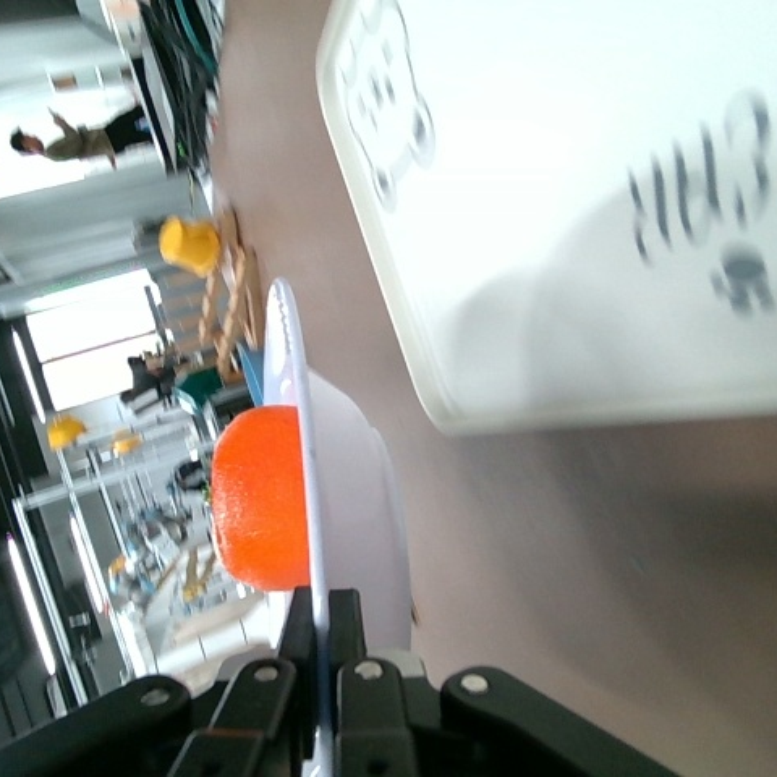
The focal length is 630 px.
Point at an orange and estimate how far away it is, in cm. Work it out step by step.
Position in the image: (258, 460)
Edges: (251, 411), (265, 590)
Apparent size = √((265 − 251)² + (590 − 411)²) = 180 px
Actual size ≈ 5.9 cm
Depth = focal length × actual size / apparent size = 630 × 5.9 / 180 = 20.6 cm
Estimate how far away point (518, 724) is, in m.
0.099
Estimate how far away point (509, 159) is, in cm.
27.9
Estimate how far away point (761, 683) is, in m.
0.238
